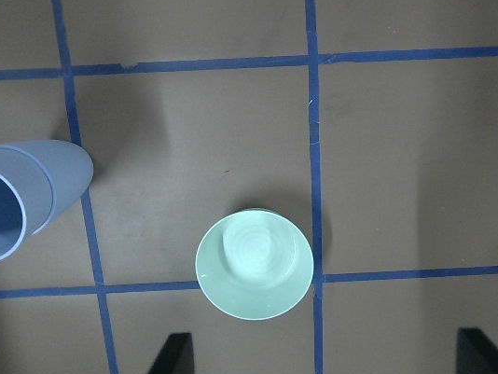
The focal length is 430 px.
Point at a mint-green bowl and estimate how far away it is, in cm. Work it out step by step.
Pixel: (254, 262)
Opposite edges: (196, 264), (312, 264)
Size in the image = 312 - 196 = 116 px
Actual size ≈ 11.8 cm
Depth = focal length · actual size / size in the image = 430 · 11.8 / 116 = 43.7 cm
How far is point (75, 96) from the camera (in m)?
0.43
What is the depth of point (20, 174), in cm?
32.2
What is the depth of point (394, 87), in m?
0.44
